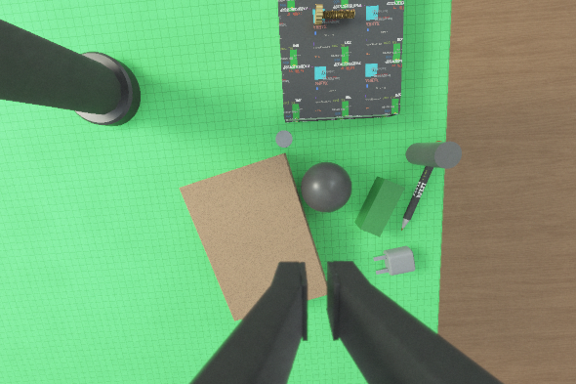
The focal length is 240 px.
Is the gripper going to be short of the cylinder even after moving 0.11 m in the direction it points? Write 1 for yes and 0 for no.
1
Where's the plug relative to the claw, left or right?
Right.
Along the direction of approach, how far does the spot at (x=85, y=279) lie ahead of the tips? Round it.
0.26 m.
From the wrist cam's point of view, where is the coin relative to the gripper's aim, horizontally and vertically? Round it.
0.02 m to the left, 0.07 m up.
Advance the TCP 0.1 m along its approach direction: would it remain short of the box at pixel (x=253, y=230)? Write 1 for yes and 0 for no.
1
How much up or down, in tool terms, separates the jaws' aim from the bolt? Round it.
0.20 m up.
